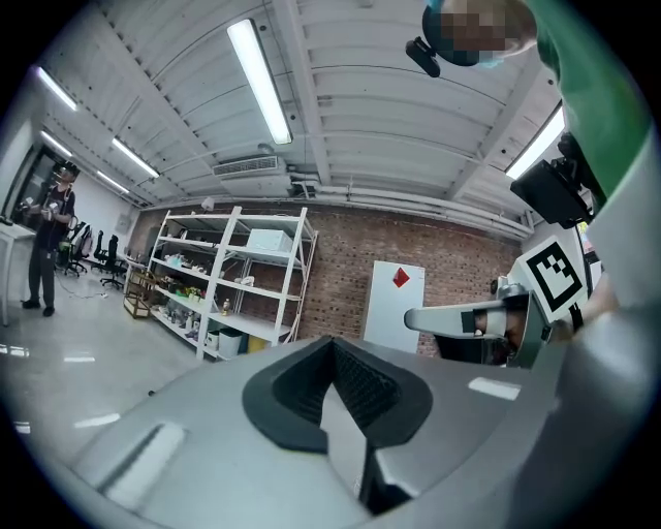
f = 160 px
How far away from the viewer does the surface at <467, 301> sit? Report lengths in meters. 1.80 m.
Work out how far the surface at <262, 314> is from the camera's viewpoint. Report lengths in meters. 2.09 m.
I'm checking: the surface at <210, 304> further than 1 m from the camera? Yes.
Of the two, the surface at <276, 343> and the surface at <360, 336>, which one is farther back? The surface at <360, 336>.
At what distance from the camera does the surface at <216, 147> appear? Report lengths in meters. 1.77 m.
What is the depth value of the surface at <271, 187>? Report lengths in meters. 2.22 m.
